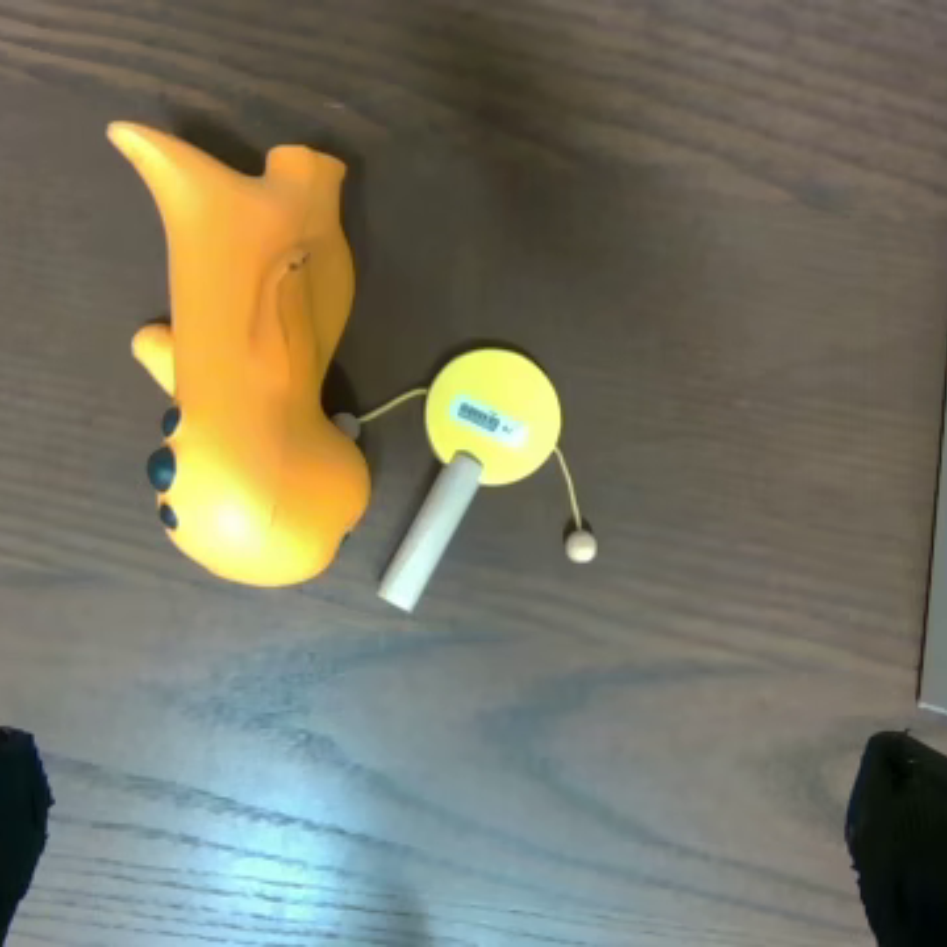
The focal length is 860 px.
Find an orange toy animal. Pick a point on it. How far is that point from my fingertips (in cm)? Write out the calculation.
Where the fingertips would meet: pixel (426, 777), depth ≈ 9.5 cm
Orange toy animal: pixel (256, 469), depth ≈ 25.2 cm
Forward = object depth - fingertip depth = 25.2 - 9.5 = 15.7 cm
Right of the fingertips ≈ -5.2 cm
Down from the fingertips ≈ -3.5 cm
Total distance = sqrt(forward^2 + right^2 + down^2) = sqrt(15.7^2 + (-5.2)^2 + (-3.5)^2) = 16.9 cm
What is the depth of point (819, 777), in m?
0.32
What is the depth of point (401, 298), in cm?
32.4
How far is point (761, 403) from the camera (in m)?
0.33
